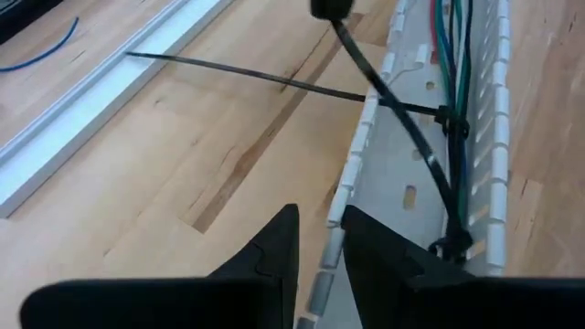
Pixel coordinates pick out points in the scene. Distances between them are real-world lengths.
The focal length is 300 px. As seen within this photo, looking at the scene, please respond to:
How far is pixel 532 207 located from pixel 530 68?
0.091m

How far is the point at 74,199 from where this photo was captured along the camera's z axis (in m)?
0.187

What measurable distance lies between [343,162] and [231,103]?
3.61 inches

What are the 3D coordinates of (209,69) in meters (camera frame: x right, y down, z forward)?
(-0.066, -0.076, 0.230)

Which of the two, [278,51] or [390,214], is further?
[278,51]

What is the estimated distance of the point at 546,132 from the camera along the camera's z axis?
0.492ft

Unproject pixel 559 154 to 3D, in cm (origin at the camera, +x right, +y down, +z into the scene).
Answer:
(12.9, -0.6, 14.3)

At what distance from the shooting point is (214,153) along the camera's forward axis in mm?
186

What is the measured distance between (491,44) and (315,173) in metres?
0.122

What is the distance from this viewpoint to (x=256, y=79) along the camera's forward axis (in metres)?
0.214

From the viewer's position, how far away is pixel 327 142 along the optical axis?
0.569 ft

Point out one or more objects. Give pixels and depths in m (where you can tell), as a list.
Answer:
- ziptie [293, 83]: 0.204 m
- cables [454, 63]
- slotted white duct [401, 174]: 0.146 m

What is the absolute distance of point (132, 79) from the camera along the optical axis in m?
0.240

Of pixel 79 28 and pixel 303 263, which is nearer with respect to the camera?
pixel 303 263

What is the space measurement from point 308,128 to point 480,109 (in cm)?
9.2

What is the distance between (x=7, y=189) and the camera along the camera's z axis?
20.1 centimetres

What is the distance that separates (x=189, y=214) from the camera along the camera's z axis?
0.543ft

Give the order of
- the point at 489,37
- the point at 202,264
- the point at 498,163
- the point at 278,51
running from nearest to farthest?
the point at 498,163 → the point at 202,264 → the point at 489,37 → the point at 278,51
